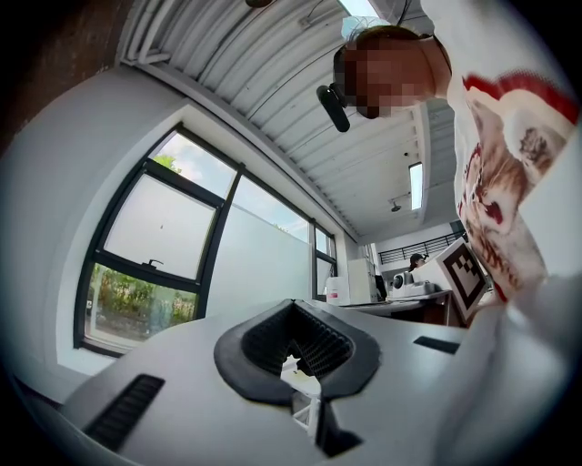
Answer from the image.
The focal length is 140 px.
Depth reading at the point at (189, 175) (m)? Roughly 1.18 meters.
depth from camera for the point at (349, 120)
In m, please. Around 1.38 meters.
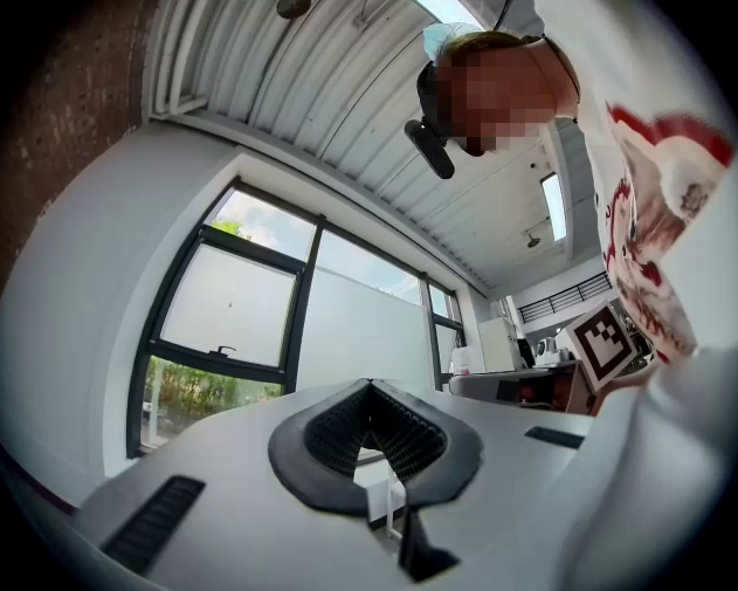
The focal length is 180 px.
Depth reading at the point at (236, 344) (m)? Roughly 0.94 meters.
depth from camera for the point at (227, 304)
In m, please. Around 0.99 meters.
